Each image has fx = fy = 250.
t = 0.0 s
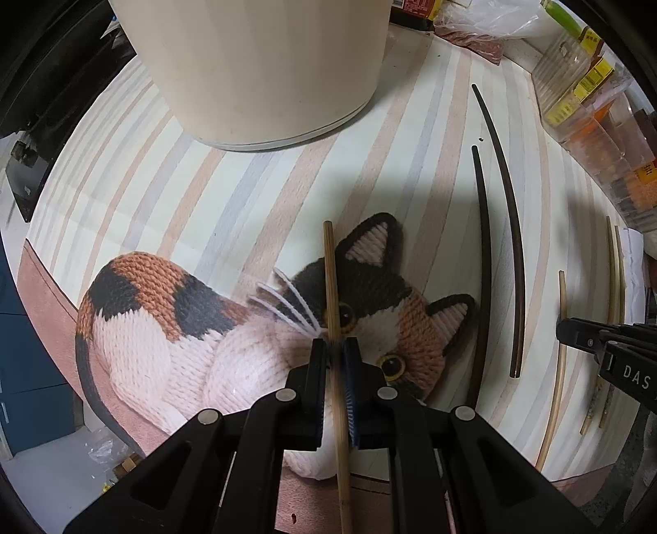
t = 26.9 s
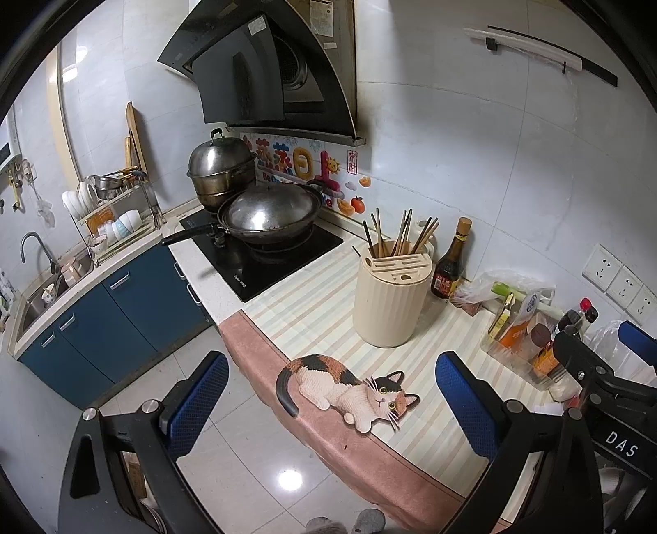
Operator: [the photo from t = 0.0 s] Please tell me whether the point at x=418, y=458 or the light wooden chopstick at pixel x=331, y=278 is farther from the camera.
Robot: light wooden chopstick at pixel x=331, y=278
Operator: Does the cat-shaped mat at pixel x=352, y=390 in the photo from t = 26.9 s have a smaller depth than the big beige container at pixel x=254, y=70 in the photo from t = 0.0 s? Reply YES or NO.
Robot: NO
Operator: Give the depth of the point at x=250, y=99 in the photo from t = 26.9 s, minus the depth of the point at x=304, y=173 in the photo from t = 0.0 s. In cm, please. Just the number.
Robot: 40.8
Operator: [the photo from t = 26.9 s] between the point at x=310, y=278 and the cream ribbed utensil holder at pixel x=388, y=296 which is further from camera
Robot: point at x=310, y=278
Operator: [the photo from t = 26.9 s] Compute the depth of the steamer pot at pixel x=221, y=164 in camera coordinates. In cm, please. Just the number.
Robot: 82.4
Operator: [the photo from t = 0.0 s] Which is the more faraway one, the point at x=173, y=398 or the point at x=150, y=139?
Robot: point at x=150, y=139
